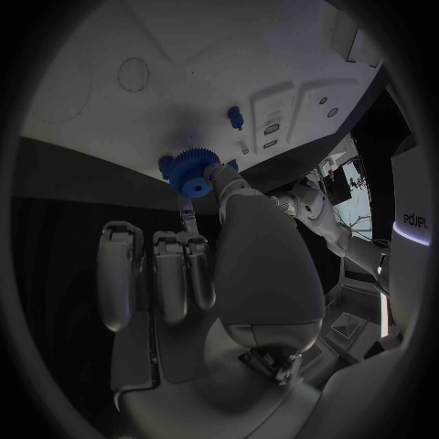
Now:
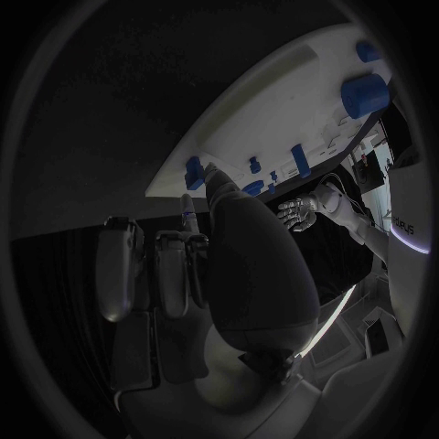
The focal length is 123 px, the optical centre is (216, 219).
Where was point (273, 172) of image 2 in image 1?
[234, 108]
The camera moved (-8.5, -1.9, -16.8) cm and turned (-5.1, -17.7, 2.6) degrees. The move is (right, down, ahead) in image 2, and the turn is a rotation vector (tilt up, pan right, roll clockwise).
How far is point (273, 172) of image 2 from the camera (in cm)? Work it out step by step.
Match in image 1: (234, 108)
Lens distortion: too large to triangulate
Depth by eye ~ 26.1 cm
